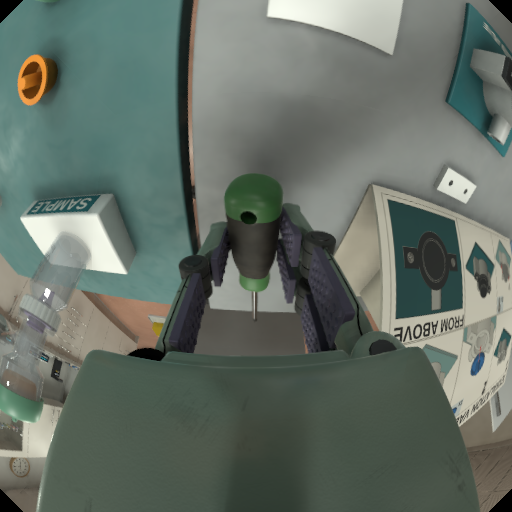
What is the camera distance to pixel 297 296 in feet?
0.350

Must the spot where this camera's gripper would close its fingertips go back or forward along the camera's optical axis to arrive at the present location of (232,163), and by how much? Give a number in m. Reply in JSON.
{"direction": "forward", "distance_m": 0.023}

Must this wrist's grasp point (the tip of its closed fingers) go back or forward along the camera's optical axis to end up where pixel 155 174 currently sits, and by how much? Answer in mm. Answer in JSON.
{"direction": "forward", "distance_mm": 26}

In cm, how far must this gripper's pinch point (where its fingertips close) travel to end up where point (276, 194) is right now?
3.9

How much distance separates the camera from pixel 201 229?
207mm

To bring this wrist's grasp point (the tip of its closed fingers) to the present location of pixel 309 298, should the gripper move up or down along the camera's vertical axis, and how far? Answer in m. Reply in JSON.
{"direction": "down", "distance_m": 0.026}

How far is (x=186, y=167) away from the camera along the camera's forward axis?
0.553 feet

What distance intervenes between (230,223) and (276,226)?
26 millimetres

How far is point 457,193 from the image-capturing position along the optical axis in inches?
5.79

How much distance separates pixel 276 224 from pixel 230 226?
0.026 m

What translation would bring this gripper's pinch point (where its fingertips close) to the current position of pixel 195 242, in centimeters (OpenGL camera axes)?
(-7.2, 1.0, -11.4)

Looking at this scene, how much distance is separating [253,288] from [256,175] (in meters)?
0.094

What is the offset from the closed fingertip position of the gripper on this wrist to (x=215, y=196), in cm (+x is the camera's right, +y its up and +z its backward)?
(-3.5, 4.6, -4.7)

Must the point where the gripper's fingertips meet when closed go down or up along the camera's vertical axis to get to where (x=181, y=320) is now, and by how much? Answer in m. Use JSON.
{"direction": "down", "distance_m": 0.029}

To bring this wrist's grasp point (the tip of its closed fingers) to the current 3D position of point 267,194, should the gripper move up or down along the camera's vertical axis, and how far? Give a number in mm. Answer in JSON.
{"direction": "up", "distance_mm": 24}

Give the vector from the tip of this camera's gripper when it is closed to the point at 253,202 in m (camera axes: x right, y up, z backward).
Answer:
(0.000, 0.020, 0.032)

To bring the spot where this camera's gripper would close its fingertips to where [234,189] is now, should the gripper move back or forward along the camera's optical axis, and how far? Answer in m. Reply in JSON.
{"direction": "back", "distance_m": 0.028}

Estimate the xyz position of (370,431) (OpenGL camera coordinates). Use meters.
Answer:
(0.019, -0.030, -0.022)

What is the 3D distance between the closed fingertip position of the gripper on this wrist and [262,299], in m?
0.199

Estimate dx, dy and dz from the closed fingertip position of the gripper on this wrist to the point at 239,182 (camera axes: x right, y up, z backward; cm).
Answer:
(-0.8, 3.2, 2.6)
